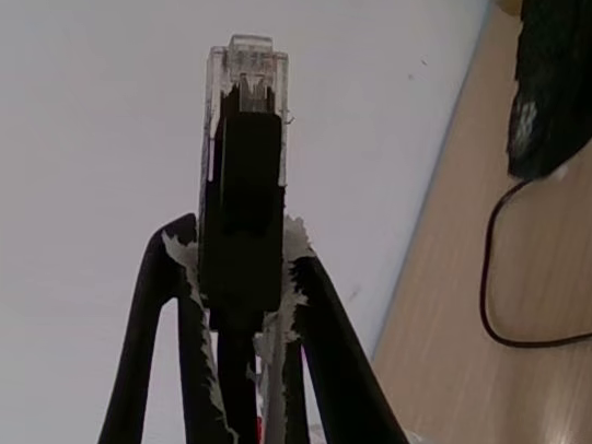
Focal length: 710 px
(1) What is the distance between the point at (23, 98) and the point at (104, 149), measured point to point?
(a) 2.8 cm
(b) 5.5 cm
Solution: (b)
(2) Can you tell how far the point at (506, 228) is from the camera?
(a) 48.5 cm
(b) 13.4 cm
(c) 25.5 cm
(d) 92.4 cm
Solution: (a)
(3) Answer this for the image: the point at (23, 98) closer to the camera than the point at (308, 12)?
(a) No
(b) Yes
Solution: (b)
